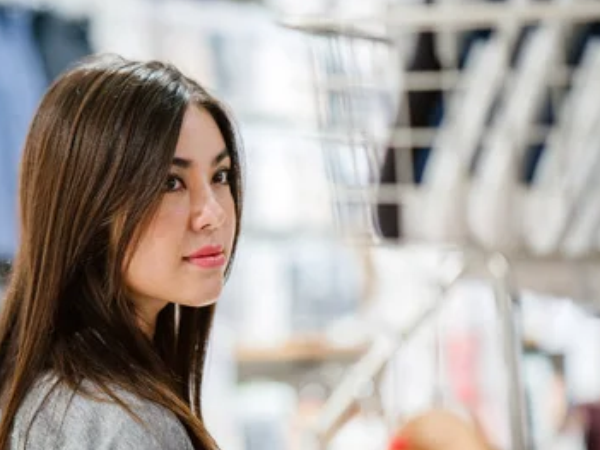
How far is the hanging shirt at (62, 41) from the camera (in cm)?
344.1
